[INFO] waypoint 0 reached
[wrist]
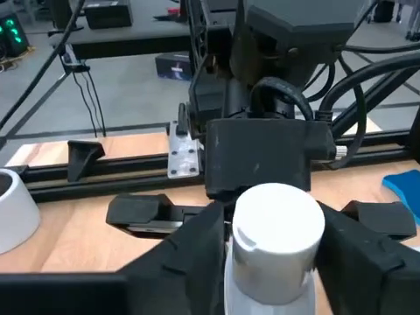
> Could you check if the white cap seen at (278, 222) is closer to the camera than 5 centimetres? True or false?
false
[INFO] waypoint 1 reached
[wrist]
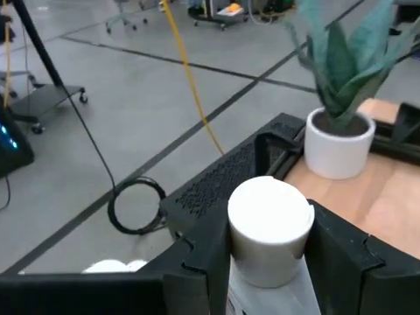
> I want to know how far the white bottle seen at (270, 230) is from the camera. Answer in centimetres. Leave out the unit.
8.4
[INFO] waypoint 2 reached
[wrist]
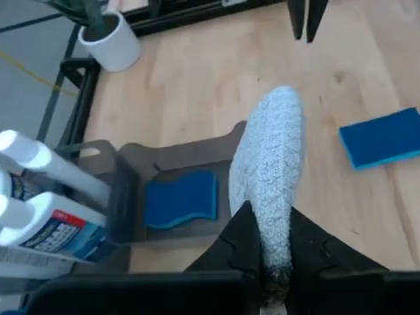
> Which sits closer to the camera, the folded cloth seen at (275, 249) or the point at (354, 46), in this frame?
folded cloth seen at (275, 249)
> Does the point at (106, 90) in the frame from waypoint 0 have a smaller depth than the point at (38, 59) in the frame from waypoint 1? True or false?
true
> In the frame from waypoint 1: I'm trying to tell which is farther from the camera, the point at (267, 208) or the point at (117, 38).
point at (117, 38)
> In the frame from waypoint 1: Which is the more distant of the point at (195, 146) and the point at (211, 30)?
point at (211, 30)
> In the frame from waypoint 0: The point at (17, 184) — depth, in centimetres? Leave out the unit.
39.1
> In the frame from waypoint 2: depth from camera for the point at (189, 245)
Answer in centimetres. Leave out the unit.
37.9
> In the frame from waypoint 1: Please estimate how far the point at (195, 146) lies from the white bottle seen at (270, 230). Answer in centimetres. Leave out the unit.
185.4
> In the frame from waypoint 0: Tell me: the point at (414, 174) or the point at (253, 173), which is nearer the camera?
point at (253, 173)
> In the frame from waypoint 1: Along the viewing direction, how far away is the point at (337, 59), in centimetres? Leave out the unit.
32.8
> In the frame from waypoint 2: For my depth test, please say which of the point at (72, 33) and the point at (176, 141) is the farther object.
point at (72, 33)
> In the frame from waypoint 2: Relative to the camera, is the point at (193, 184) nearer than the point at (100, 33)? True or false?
true
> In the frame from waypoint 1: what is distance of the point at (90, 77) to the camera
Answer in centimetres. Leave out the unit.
308.9
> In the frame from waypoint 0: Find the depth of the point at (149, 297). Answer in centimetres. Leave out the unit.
4.2
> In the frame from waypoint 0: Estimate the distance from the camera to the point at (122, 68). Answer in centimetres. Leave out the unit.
335.5
